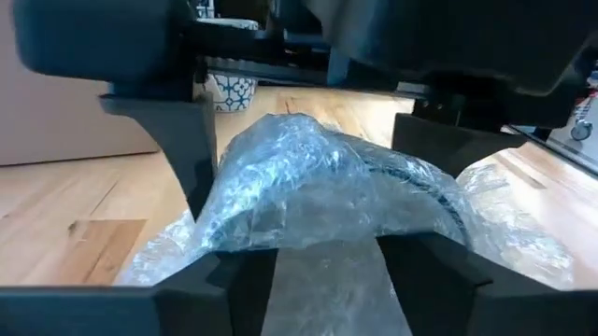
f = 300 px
Q1. How far is pixel 527,258 from where the picture was taken?
A1. about 19.2 centimetres

Q2. Compare pixel 254,285 with pixel 10,149: which one is closer to the camera?
A2. pixel 254,285

Q3. Find the distance between pixel 420,197 and the camera.
A3. about 9.1 centimetres

Q4. Find the real distance, not the image one, between pixel 377,205 and pixel 288,144.
A4. about 3.4 centimetres

